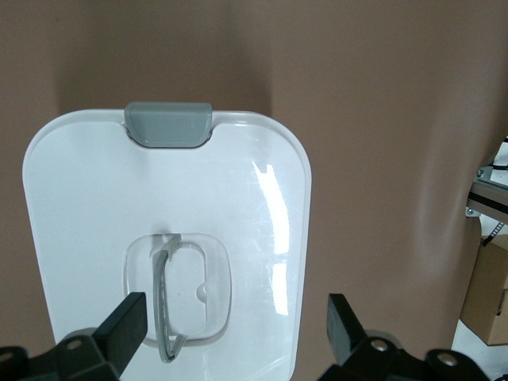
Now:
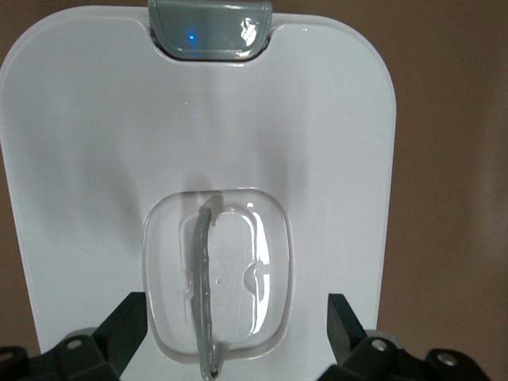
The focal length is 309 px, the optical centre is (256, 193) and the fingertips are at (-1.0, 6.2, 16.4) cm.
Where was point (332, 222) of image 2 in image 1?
[260, 256]
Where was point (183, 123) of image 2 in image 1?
[151, 189]
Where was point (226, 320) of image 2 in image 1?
[184, 319]
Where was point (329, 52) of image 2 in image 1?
[257, 140]
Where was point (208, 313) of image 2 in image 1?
[165, 317]
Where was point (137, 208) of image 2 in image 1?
[120, 244]
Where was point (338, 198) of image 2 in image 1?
[265, 240]
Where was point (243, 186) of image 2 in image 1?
[195, 231]
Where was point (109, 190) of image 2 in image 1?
[99, 232]
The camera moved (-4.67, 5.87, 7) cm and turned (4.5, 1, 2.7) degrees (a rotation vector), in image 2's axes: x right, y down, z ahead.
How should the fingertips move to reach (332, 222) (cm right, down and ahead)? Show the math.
In image 1: (260, 256)
Lens distortion: small
With the camera's turn undone = (260, 256) rotated by (-4.5, -1, -2.7) degrees = (258, 282)
Shift in x = 258 - 332 = -74 px
Pixels from centre = 258 - 256 = 2 px
Depth = (focal length × move right - pixels from centre × move ahead) / shift = (309 × (-4.67) - 2 × 7) / (-74) = (-1443.03 - 14) / (-74) = -1457.03 / (-74) = 19.7 cm
Right of the camera = (x - centre x) × depth / focal length = (332 - 256) × 19.7 / 309 = 4.8 cm
Down from the camera = (y - centre y) × depth / focal length = (222 - 193) × 19.7 / 309 = 1.8 cm
Offset = (right, down, depth) - fingertips = (4.8, 1.8, 19.7) - (-1.0, 6.2, 16.4) = (5.8, -4.4, 3.3) cm
Between the fingers? no
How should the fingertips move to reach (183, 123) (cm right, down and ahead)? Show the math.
In image 1: (151, 189)
Lens distortion: small
With the camera's turn undone = (151, 189) rotated by (-4.5, -1, -2.7) degrees = (145, 218)
Shift in y = 218 - 123 = 95 px
Pixels from centre = 218 - 193 = 25 px
Depth = (focal length × move down - pixels from centre × move ahead) / shift = (309 × 5.87 - 25 × 7) / 95 = (1813.83 - 175) / 95 = 1638.83 / 95 = 17.3 cm
Right of the camera = (x - centre x) × depth / focal length = (183 - 256) × 17.3 / 309 = -4.1 cm
Down from the camera = (y - centre y) × depth / focal length = (123 - 193) × 17.3 / 309 = -3.9 cm
Offset = (right, down, depth) - fingertips = (-4.1, -3.9, 17.3) - (-1.0, 6.2, 16.4) = (-3.1, -10.1, 0.9) cm
Between the fingers? no
